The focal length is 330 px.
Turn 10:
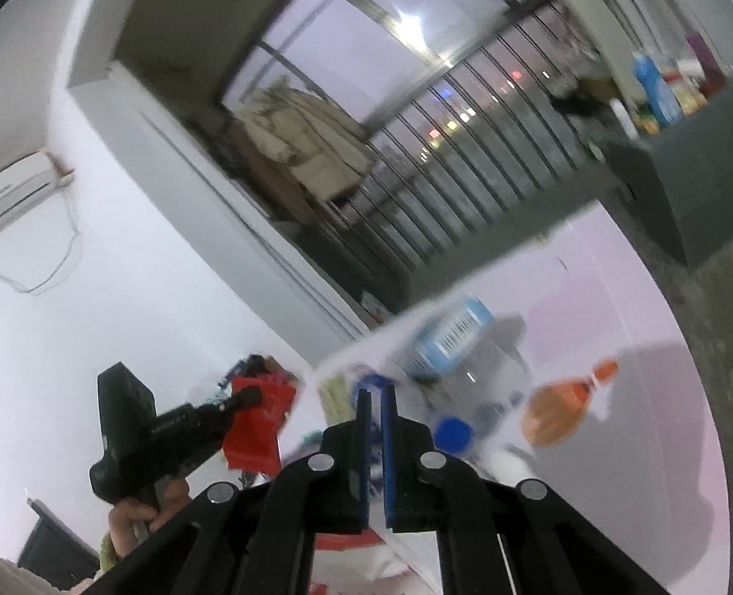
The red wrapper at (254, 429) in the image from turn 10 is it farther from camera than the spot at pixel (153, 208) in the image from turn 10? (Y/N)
N

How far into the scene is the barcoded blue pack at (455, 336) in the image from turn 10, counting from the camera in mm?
about 252 millimeters

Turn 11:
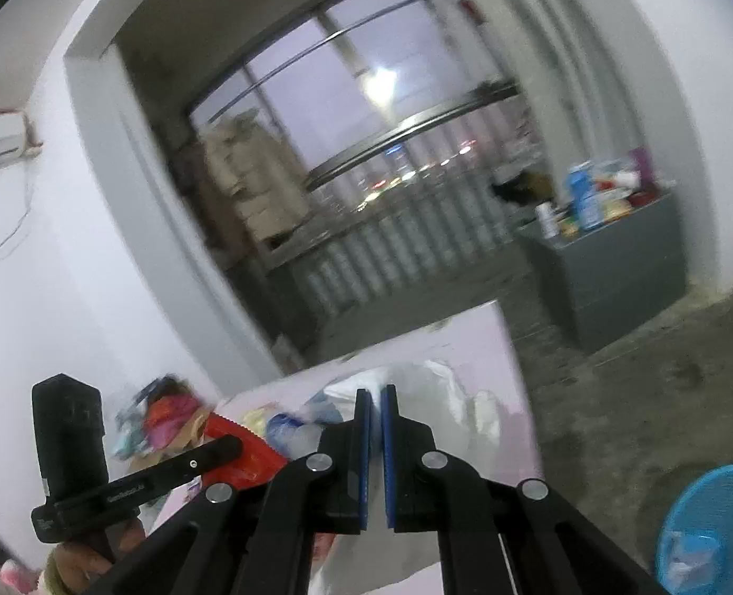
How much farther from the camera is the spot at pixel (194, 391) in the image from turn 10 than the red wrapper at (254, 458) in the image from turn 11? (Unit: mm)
1253 millimeters

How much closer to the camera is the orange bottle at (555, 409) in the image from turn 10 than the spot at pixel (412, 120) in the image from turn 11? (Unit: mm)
1762 millimeters

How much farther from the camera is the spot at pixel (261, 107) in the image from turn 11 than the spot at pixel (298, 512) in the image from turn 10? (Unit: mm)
2167 millimeters

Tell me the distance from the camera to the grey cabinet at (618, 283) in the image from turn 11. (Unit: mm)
about 777 millimeters

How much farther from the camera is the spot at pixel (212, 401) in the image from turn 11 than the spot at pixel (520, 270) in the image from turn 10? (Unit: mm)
919 millimeters

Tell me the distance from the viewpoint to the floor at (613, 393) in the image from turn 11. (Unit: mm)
about 696 millimeters

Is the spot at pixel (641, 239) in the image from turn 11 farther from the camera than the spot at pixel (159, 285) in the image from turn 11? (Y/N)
N

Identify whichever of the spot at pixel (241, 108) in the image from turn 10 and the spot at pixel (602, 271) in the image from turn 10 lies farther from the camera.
the spot at pixel (241, 108) in the image from turn 10

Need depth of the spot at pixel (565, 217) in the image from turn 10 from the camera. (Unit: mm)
about 1378 millimeters

